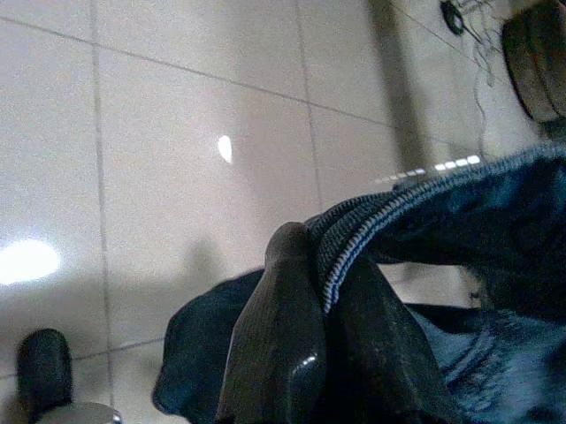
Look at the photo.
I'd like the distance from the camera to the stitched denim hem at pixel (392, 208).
0.073 m.

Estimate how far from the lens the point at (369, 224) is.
0.070 m.

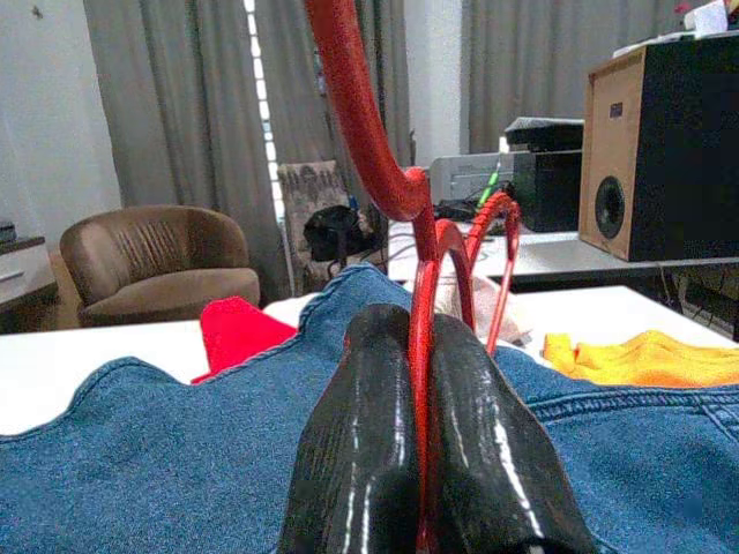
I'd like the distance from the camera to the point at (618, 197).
0.826 m.

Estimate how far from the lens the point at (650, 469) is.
0.180 m.

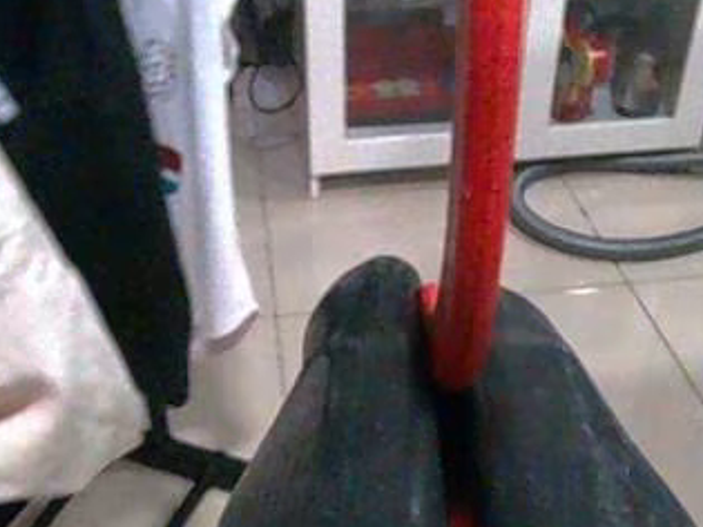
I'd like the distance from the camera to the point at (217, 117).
0.636 m.

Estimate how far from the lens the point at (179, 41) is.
0.610 m.

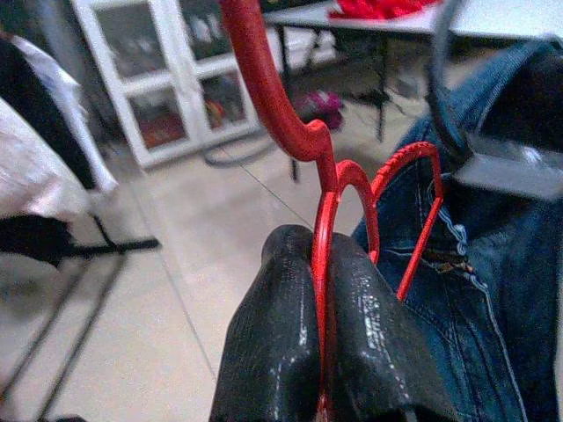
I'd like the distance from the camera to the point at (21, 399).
0.924 m.

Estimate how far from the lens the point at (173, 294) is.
1.135 m.

